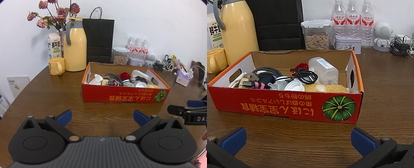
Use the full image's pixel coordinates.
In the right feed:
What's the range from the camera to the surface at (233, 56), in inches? 21.9 in
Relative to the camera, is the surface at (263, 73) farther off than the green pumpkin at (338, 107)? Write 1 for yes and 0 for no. 1
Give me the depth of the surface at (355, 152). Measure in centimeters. 23.7 cm
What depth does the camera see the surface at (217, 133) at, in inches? 10.9 in
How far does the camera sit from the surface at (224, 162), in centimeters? 5.9 cm
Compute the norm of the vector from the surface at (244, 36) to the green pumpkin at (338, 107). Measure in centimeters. 44.7 cm
